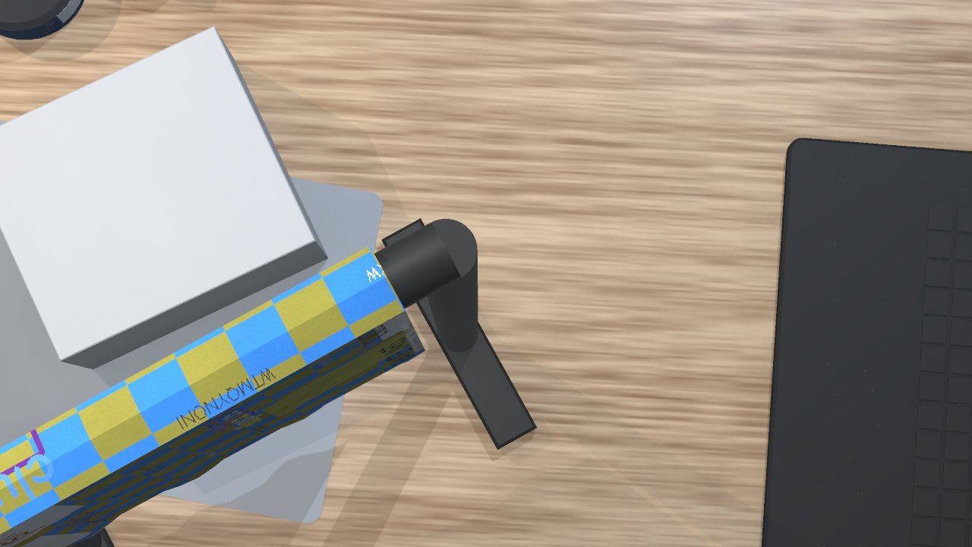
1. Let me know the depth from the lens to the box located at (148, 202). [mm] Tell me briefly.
Close to 1098 millimeters.
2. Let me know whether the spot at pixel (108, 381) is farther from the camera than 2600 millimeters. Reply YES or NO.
NO.
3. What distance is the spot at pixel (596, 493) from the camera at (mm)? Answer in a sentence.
I'd estimate 1175 millimeters.
